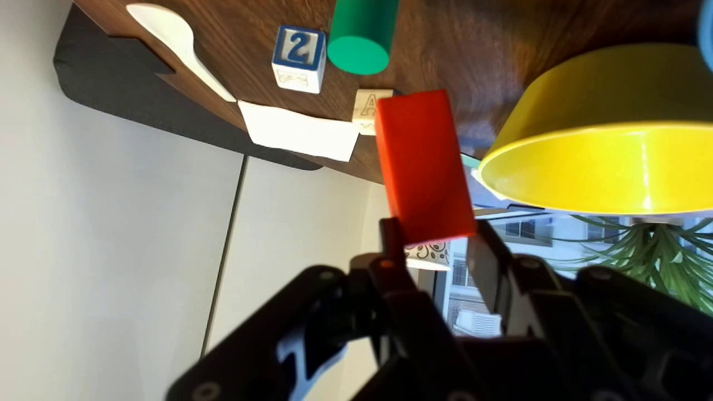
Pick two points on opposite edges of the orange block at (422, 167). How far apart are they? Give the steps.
Physical size ≈ 5.9 cm
Edge pixels: (407, 95), (437, 240)
Apparent size = sqrt((437 - 407)^2 + (240 - 95)^2) = 148 px
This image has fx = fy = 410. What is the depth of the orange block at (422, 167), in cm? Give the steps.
Distance from the camera = focal length * physical size / apparent size = 410 * 5.9 / 148 = 16.3 cm
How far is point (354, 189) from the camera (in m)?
1.945
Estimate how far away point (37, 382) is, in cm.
132.7
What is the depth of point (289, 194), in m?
1.795
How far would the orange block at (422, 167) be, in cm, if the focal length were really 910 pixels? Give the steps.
Distance from the camera = focal length * physical size / apparent size = 910 * 5.9 / 148 = 36.3 cm
